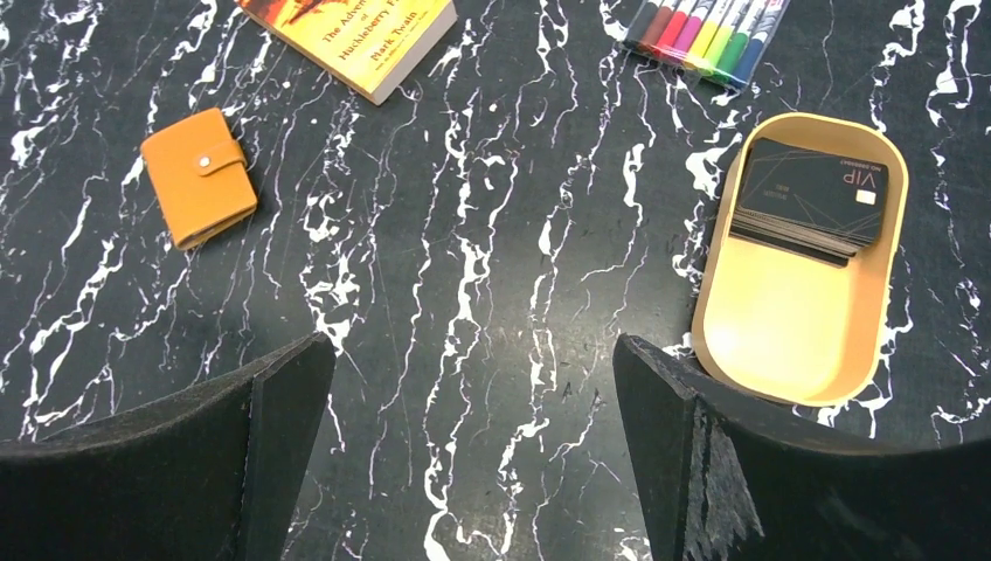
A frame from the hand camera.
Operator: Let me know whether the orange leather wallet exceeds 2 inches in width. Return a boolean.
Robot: True
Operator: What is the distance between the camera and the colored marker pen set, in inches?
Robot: Roughly 15.3 inches
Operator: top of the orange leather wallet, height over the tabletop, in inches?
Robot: Roughly 0.8 inches
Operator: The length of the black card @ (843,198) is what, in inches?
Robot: Roughly 3.4 inches
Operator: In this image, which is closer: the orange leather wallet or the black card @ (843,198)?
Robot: The black card
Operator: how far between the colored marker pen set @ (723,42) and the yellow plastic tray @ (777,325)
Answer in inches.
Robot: Roughly 8.7 inches
